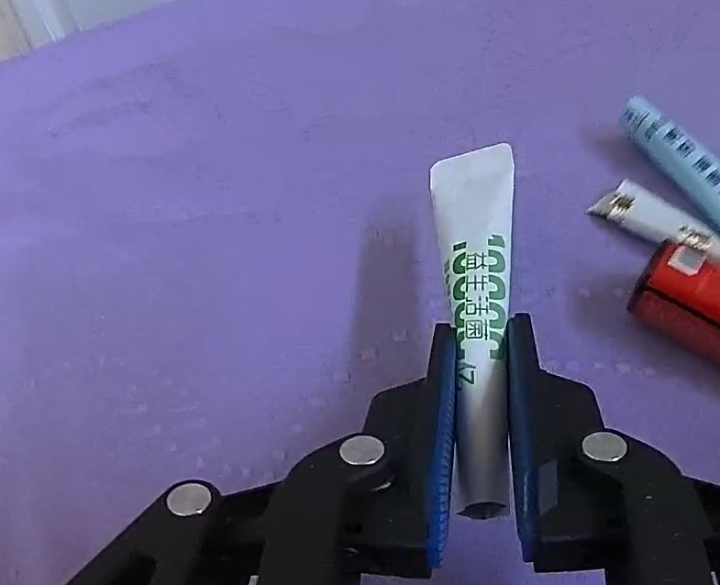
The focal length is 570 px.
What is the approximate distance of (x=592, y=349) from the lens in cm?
14.3

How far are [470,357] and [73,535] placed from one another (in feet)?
0.424

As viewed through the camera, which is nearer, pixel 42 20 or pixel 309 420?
pixel 309 420

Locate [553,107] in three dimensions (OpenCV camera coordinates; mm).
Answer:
(75, -72, 203)

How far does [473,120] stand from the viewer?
20.7cm

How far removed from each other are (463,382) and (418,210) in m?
0.090

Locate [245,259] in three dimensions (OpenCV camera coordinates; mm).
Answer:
(-39, -10, 190)

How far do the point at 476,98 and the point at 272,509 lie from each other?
0.189m

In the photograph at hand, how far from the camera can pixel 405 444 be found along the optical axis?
8.6cm

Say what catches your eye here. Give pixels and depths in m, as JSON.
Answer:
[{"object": "purple tablecloth", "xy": [105, 273], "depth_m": 0.200}, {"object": "small white sachet", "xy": [641, 214], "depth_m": 0.156}, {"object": "light blue tube", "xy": [710, 182], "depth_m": 0.151}]

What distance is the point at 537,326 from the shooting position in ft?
0.495

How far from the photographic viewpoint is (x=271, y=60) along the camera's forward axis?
26.4 centimetres

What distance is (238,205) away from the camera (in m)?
0.206

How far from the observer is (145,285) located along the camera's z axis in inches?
7.59

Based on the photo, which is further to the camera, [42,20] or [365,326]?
[42,20]

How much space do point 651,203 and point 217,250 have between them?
0.481 feet

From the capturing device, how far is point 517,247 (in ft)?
0.552
